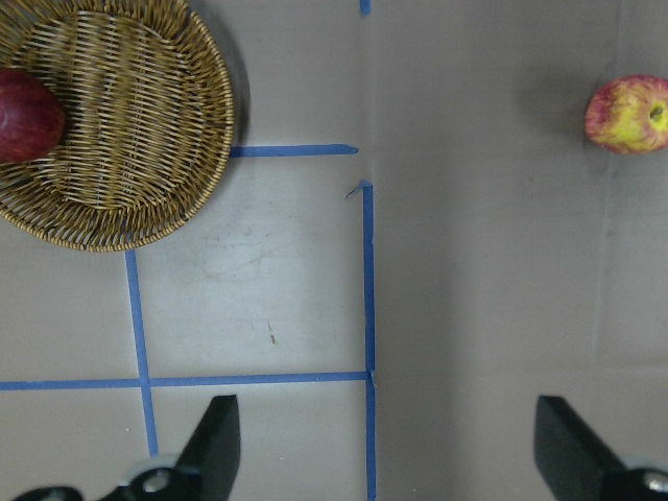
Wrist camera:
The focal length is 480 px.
[request] Distance of the point at (x=104, y=293) from the lens, in cm?
[reply] ~48.5 centimetres
[request] how far the basket @ (x=158, y=157) from the point at (x=354, y=356)
In cm, please. If something is missing from the image, reply 'n/a'.
[reply] ~27.6 centimetres
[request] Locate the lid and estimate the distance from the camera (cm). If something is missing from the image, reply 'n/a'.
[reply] n/a
[request] What depth does the camera see the point at (x=582, y=329) at, in cm?
[reply] ~50.3 centimetres
